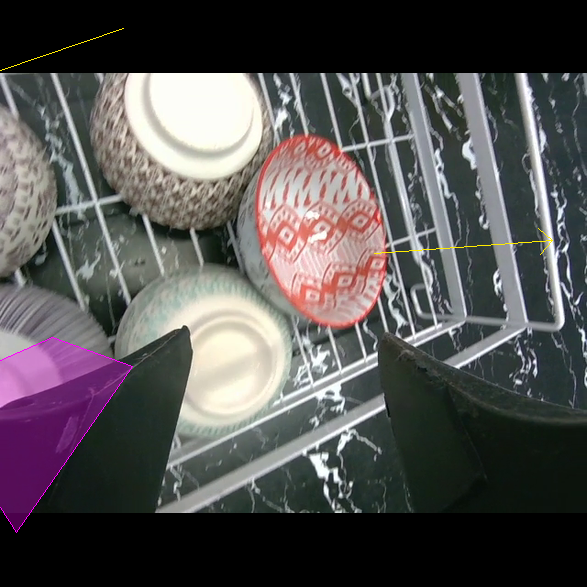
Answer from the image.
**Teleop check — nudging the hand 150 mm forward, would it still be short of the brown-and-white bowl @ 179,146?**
No

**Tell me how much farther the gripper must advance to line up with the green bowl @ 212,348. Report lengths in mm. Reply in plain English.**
Counting only the direction the gripper points, the green bowl @ 212,348 is ahead of the jaw tips by 16 mm.

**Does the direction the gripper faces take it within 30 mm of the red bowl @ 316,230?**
No

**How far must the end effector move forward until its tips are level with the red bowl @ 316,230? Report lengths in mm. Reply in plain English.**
In the pointing direction, the distance still to close between the jaws and the red bowl @ 316,230 is 131 mm.

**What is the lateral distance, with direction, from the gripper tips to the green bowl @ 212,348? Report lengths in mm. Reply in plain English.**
To be in line with the green bowl @ 212,348, the fingertips should slide 37 mm left.

